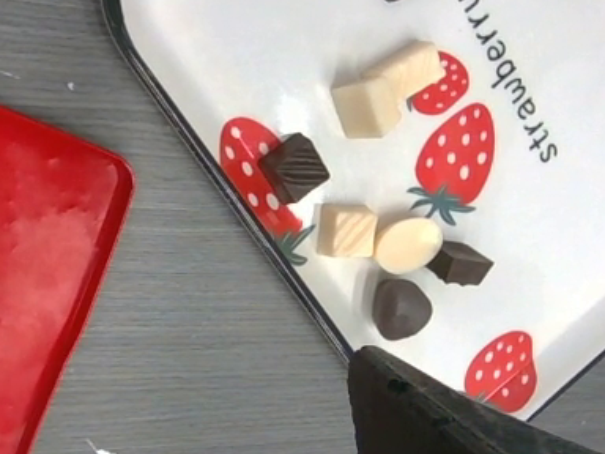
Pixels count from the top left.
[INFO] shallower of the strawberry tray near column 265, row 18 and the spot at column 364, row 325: strawberry tray near column 265, row 18
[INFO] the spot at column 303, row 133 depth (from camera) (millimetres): 347
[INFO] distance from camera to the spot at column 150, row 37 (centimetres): 30.7
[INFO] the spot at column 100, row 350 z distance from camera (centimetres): 32.7
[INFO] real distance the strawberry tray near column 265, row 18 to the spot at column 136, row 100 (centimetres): 7.2
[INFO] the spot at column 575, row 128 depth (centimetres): 41.8
